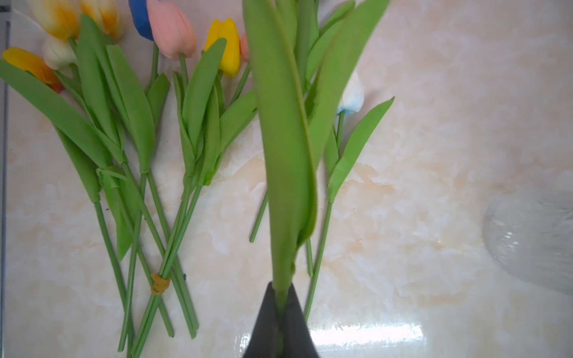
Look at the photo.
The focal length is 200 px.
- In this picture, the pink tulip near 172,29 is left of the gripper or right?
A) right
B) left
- B
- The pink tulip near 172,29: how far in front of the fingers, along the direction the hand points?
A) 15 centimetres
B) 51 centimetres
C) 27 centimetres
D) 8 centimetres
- A
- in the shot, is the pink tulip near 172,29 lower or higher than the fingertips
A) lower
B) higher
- B
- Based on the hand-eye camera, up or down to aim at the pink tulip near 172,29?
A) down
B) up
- B
